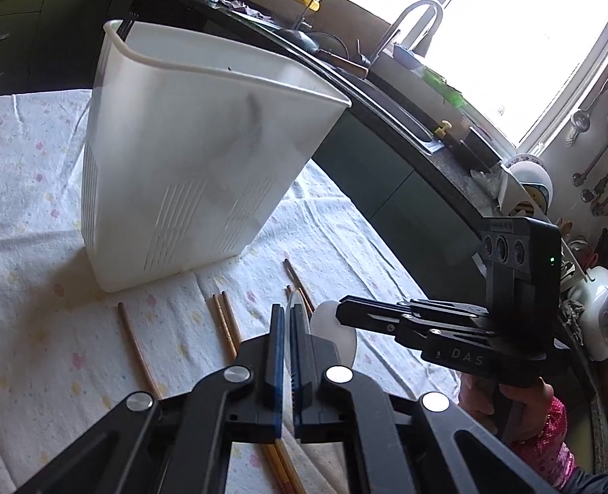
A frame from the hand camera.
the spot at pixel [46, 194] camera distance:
0.183 m.
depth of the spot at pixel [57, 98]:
0.252 m.
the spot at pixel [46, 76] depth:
1.043 m.
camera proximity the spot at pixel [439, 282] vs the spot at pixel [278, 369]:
The spot at pixel [278, 369].
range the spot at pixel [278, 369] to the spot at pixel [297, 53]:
0.843 m.
